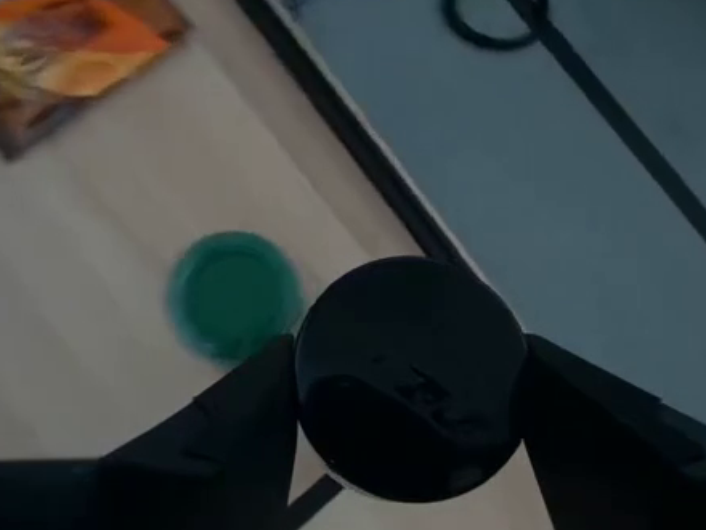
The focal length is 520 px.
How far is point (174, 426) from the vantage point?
67 mm

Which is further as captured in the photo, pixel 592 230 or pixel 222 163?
pixel 592 230

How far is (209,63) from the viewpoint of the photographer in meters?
0.303

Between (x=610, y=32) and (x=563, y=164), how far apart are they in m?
0.454

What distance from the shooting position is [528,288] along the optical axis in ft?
4.328

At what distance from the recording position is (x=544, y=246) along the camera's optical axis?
4.414 feet

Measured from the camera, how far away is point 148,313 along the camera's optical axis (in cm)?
27.2

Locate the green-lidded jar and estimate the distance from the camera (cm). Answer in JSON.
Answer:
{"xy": [235, 294], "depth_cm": 18.3}

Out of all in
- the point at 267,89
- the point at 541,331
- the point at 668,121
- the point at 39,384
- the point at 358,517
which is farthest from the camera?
the point at 668,121

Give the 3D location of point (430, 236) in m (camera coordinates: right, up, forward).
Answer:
(0.067, 0.024, 0.447)

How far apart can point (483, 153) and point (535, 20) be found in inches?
17.53

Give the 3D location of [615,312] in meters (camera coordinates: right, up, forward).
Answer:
(0.682, -0.123, 1.345)

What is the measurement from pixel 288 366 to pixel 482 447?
0.036m

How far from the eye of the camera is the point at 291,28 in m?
0.465

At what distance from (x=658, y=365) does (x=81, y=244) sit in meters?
1.442

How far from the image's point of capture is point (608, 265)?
136.5cm

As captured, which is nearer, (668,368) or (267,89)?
(267,89)

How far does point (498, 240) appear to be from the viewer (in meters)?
1.328
